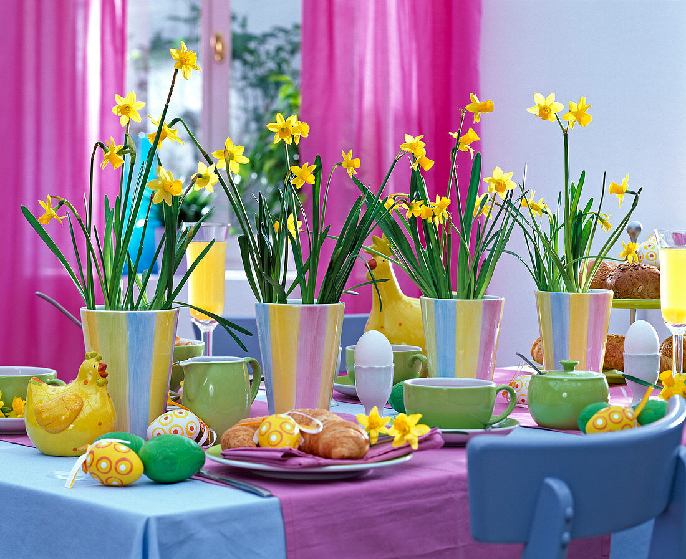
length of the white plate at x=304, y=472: 0.20 meters.
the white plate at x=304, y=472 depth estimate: 1.24 meters.
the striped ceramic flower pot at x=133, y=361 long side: 0.14 meters.
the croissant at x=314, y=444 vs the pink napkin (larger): The pink napkin.
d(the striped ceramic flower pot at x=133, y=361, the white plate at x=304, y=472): 0.29 meters.
